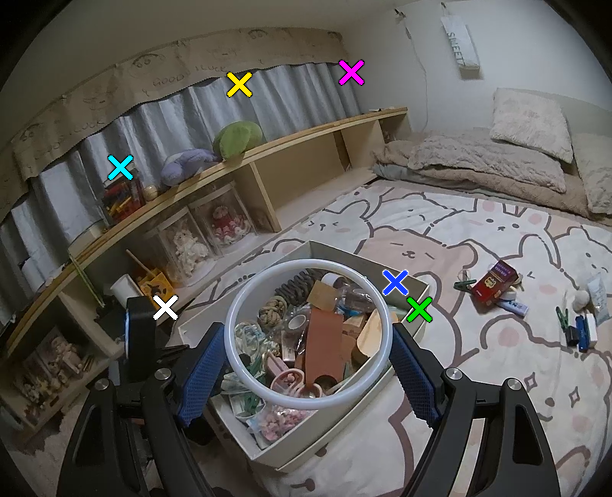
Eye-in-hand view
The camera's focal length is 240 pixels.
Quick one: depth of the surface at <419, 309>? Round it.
Around 0.29 metres.

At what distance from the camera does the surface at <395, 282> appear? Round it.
Around 0.35 metres.

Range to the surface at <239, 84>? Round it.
Around 0.80 metres.

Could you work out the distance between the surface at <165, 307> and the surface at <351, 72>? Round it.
Around 1.60 metres.

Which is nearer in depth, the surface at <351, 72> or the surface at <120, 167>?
The surface at <120, 167>.

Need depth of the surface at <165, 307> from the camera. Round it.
Around 0.61 metres.

